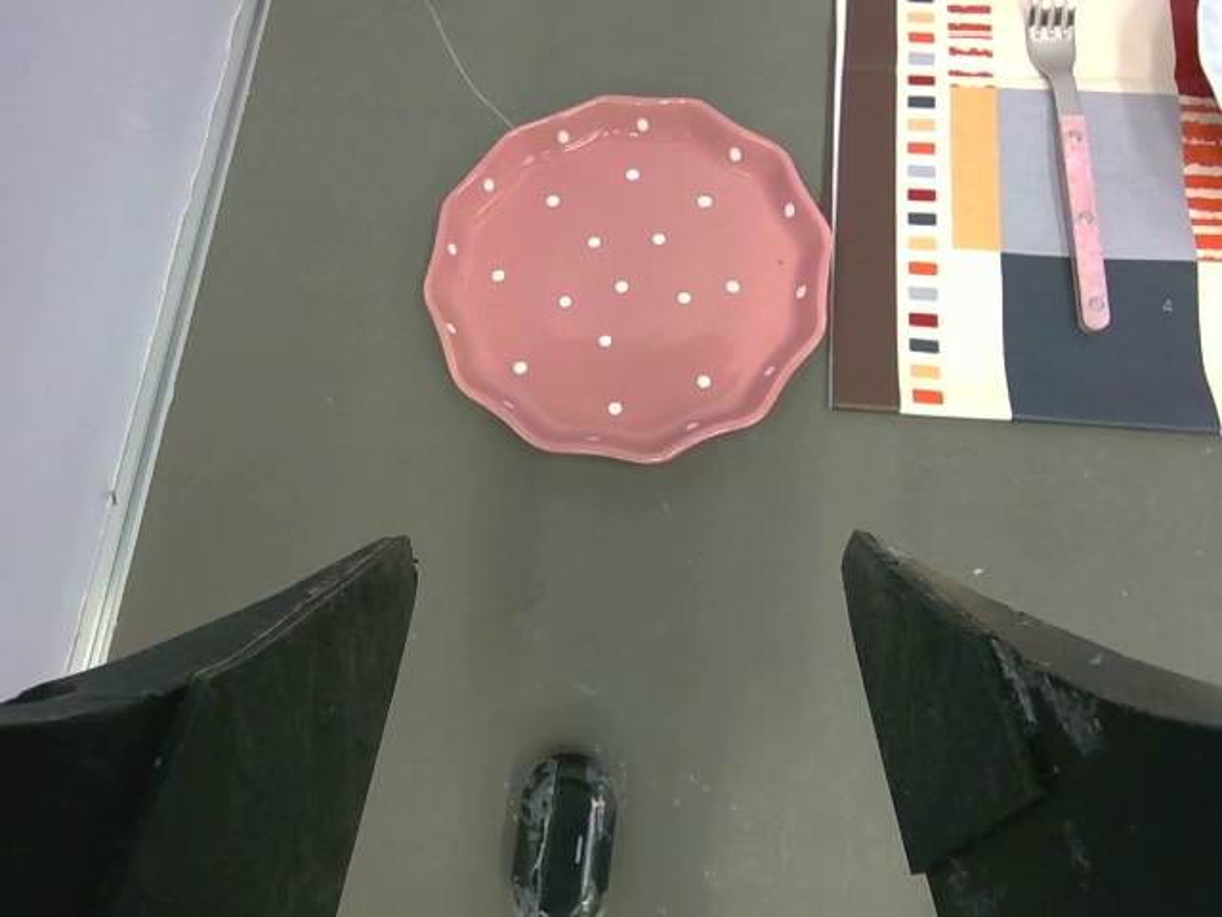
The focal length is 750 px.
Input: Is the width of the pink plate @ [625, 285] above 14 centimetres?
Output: Yes
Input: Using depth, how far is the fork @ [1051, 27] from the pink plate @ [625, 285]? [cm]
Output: About 27.3 centimetres
